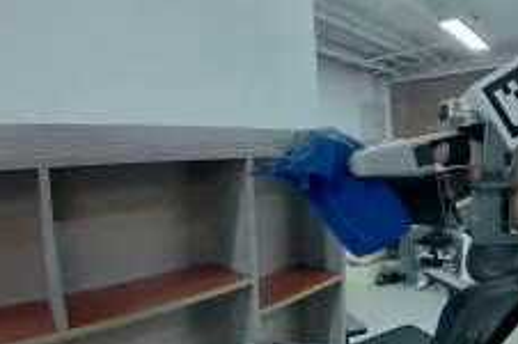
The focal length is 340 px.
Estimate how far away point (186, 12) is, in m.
0.624
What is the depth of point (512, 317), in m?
0.945
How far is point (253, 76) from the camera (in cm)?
73.8
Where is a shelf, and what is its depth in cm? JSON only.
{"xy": [44, 246], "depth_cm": 37.0}
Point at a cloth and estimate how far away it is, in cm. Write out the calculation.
Pixel: (342, 189)
Endpoints: (296, 144), (399, 238)
Apparent size = sqrt((399 - 296)**2 + (238 - 144)**2) = 139 px
Real size ~ 13.1 cm
Depth = focal length * real size / apparent size = 340 * 13.1 / 139 = 32.0 cm
